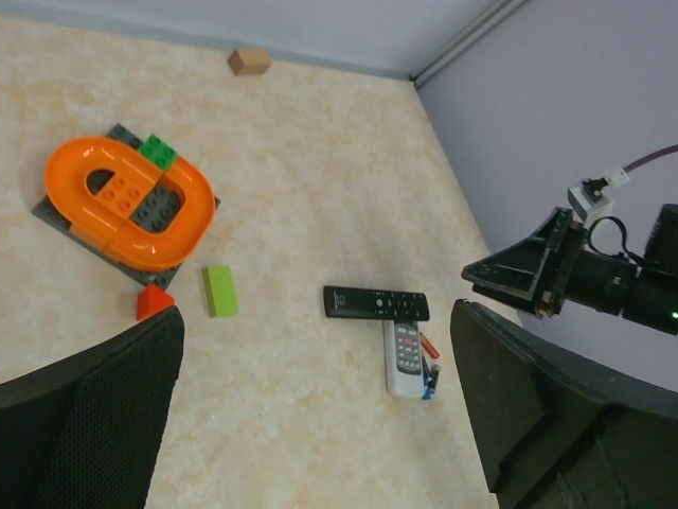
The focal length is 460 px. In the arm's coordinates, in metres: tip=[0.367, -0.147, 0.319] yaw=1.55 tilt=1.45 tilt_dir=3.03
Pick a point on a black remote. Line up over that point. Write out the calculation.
Black remote: at (351, 302)
Going straight down, the gripper lands at: (101, 441)
Offset right in the picture ≈ 0.239 m
Offset up in the picture ≈ 0.178 m
Picture right, in the arm's axes = (cos(yaw), sin(yaw)) = (cos(1.55), sin(1.55)) = (0.021, 1.000)
Picture up, in the arm's axes = (-sin(yaw), cos(yaw)) = (-1.000, 0.021)
Move = offset right · picture right + offset up · picture up = 0.239 · (0.021, 1.000) + 0.178 · (-1.000, 0.021) = (-0.173, 0.243) m
New position = tip + move = (0.367, -0.147) + (-0.173, 0.243) = (0.194, 0.096) m
Length of the move = √((-0.173)² + 0.243²) = 0.298 m
Lined up before the move (within 0.02 m)? 0.298 ≥ 0.02, so no
